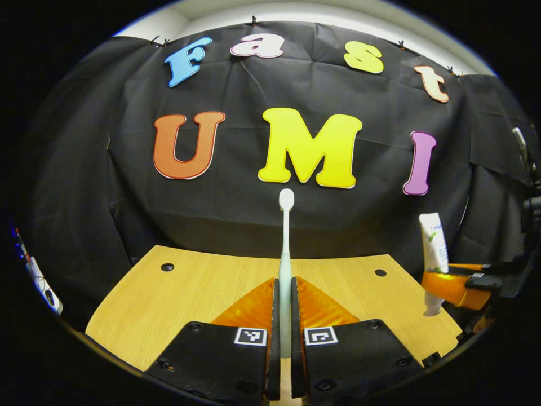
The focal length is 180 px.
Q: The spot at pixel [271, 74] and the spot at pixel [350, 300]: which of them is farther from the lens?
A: The more distant is the spot at pixel [271, 74].
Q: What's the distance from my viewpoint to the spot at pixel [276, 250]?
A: The spot at pixel [276, 250] sits about 67.5 centimeters away.
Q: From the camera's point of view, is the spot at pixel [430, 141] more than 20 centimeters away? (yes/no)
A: yes
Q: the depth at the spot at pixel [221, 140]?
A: Close to 57.5 centimeters.
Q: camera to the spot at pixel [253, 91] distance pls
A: 53.2 centimeters, roughly.
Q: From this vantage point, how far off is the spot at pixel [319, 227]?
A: Approximately 64.0 centimeters.
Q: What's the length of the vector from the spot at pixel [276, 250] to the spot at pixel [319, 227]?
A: Somewhere around 19.2 centimeters.
